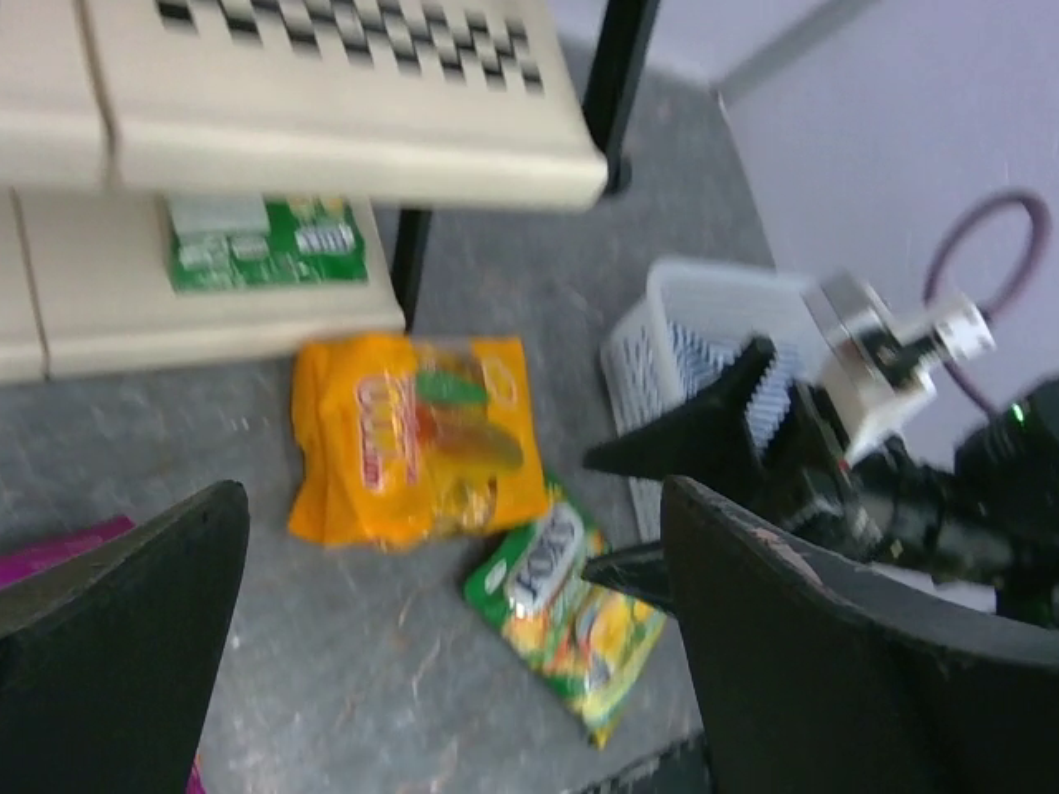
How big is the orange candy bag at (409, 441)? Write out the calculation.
Real size ≈ 15.8 cm
Opposite edges: (297, 439), (535, 445)
Apparent size = √((535 - 297)² + (445 - 439)²) = 238 px
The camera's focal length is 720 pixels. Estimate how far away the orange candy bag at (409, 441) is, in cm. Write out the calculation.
Depth = focal length · real size / apparent size = 720 · 15.8 / 238 = 47.8 cm
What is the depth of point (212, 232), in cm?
43.6
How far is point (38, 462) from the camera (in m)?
0.39
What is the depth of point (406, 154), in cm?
28.7
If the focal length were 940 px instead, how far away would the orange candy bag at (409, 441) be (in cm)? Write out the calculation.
Depth = focal length · real size / apparent size = 940 · 15.8 / 238 = 62.4 cm
